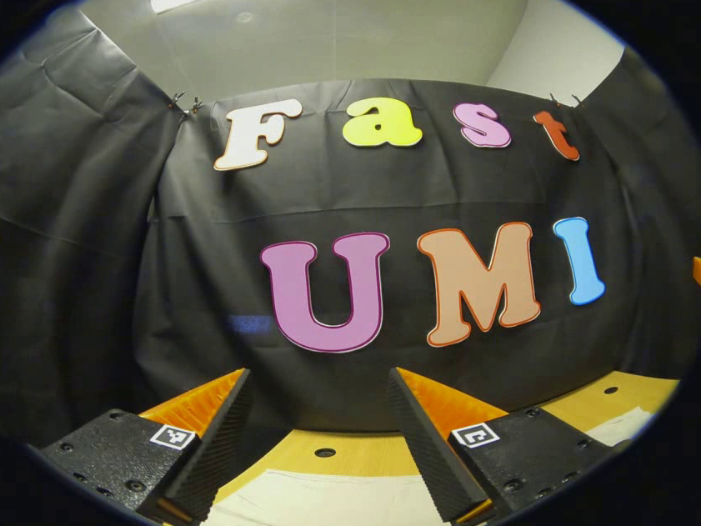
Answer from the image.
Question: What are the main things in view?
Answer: Gripper fingers, colourful cutout letters, black cloth, tabletop

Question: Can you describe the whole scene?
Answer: A two-fingered gripper with black and orange parts faces a black backdrop decorated with large colourful letters. A light wood-coloured surface with something pale lying on it is below, and a pale ceiling shows above the backdrop.

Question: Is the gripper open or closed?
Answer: The gripper is open, with a clear gap between its two fingers.

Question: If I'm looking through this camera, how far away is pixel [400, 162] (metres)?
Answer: 0.65 m

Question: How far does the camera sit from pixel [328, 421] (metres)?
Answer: 0.60 m

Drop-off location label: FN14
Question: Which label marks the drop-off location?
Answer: FN14

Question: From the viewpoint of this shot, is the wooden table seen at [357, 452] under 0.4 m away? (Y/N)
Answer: N

